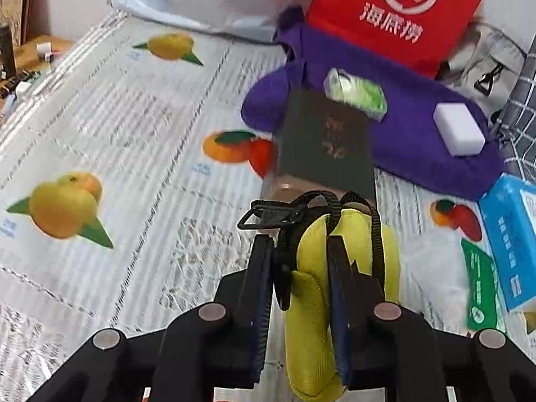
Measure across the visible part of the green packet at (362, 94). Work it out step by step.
True size ~ 8.4 cm
Endpoints: (326, 77), (387, 107)
Apparent size = sqrt((387 - 326)**2 + (107 - 77)**2) = 68 px
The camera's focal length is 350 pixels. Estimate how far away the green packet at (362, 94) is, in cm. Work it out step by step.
Depth = focal length * true size / apparent size = 350 * 8.4 / 68 = 43.2 cm
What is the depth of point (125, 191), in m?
0.246
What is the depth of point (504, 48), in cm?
48.6
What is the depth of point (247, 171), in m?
0.306
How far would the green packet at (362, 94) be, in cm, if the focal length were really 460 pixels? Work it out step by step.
Depth = focal length * true size / apparent size = 460 * 8.4 / 68 = 56.8 cm
